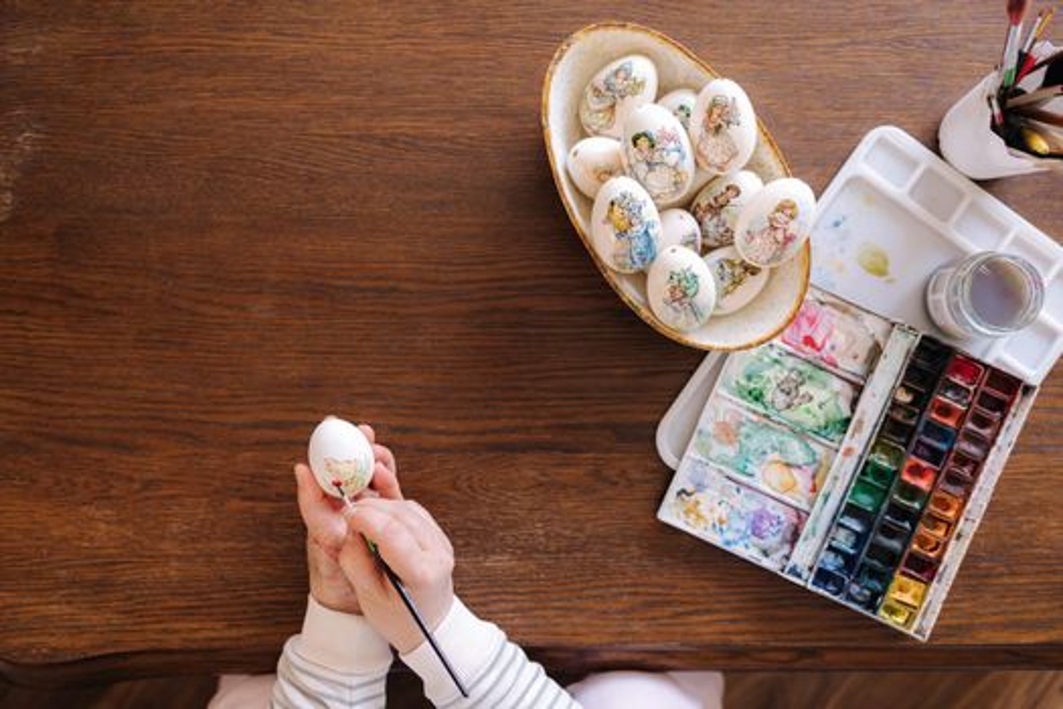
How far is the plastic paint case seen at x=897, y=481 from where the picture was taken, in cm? 87.5 centimeters
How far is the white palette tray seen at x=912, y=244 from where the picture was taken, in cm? 91.3 centimeters
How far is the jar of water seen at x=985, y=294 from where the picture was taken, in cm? 88.7 centimeters
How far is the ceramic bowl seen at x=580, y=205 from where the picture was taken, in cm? 86.2 centimeters
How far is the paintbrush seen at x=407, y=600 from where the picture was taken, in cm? 81.2 centimeters
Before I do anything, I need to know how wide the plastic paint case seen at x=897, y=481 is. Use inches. 8.0 inches
